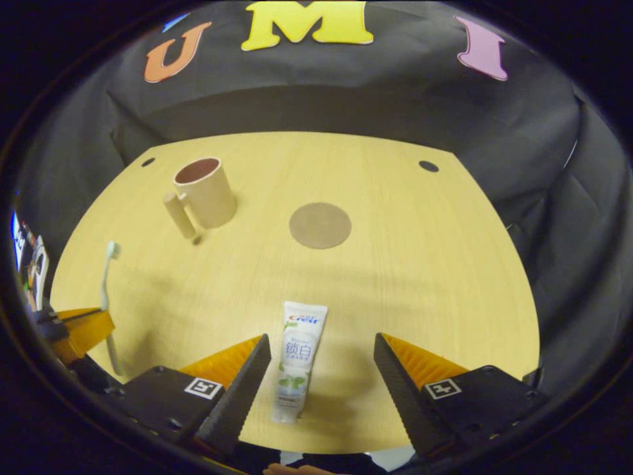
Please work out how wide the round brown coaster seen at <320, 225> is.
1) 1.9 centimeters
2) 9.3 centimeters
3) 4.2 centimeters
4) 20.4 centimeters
2
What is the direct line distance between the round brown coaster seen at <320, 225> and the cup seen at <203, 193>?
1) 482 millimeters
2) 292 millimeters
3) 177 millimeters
3
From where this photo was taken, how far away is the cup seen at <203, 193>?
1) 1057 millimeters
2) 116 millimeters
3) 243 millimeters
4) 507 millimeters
3
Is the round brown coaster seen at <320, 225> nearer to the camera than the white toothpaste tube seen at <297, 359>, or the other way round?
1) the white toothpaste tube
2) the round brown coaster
1
